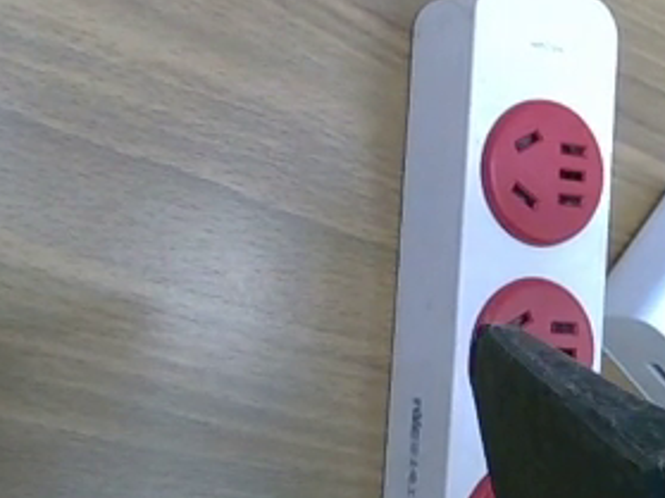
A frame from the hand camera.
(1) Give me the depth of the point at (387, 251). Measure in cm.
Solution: 25.1 centimeters.
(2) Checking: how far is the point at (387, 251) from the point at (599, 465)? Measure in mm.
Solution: About 152 millimeters.
